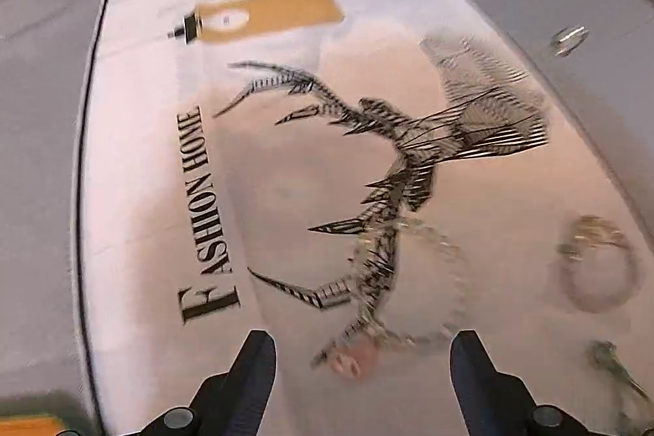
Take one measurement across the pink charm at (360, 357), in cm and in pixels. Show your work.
Actual span: about 2.1 cm
Edge pixels: (336, 373), (377, 346)
Span in the image = sqrt((377 - 336)^2 + (373 - 346)^2) = 49 px
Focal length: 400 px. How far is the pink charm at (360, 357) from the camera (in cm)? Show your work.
Distance from the camera = focal length * actual span / span in the image = 400 * 2.1 / 49 = 17.1 cm
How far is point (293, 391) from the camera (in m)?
0.156
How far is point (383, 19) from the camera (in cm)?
27.5
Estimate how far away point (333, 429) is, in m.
0.150
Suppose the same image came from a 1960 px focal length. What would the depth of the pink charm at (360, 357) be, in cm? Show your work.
Distance from the camera = focal length * actual span / span in the image = 1960 * 2.1 / 49 = 84.0 cm
